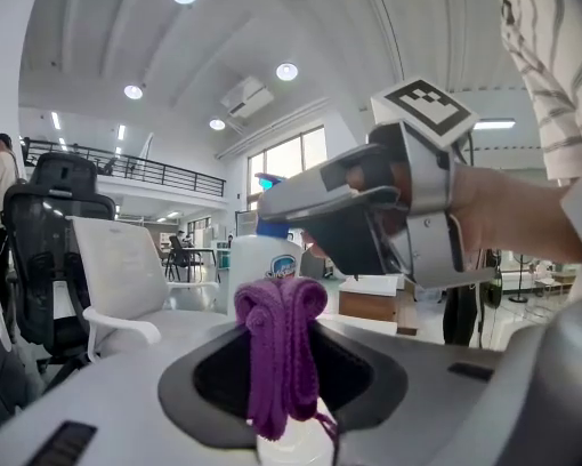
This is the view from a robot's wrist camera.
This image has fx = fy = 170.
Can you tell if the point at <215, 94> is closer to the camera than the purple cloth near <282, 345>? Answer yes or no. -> no
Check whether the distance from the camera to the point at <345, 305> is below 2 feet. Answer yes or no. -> no
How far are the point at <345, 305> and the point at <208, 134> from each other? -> 23.7 feet
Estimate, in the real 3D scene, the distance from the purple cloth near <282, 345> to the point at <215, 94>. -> 21.4 feet
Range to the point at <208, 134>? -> 18.8 feet
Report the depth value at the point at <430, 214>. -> 0.3 feet
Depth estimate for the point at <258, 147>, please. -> 19.1 feet
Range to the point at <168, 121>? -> 14.5 feet
